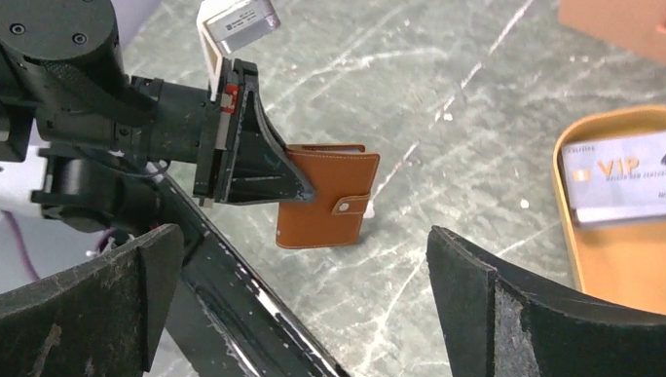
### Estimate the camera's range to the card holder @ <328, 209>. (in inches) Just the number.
15.0

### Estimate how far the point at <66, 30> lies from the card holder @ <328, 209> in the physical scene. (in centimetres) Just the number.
24.0

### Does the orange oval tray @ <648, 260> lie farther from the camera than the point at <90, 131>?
yes

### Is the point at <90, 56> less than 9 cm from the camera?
no

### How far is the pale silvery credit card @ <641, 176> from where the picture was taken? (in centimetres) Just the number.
32.2

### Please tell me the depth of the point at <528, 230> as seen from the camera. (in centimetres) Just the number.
37.2

